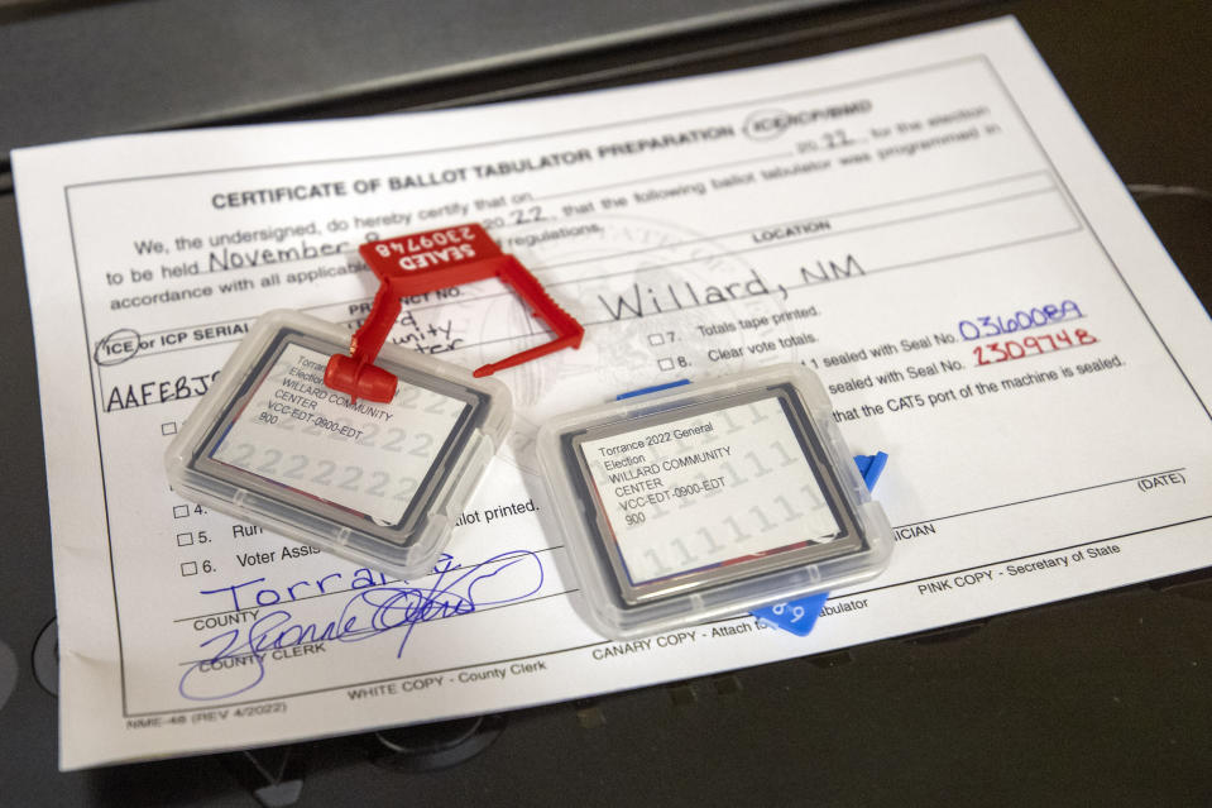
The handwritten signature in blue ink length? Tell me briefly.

About 5.6cm.

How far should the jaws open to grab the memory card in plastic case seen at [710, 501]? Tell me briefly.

4.6cm wide.

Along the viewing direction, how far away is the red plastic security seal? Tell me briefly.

19.5cm from the camera.

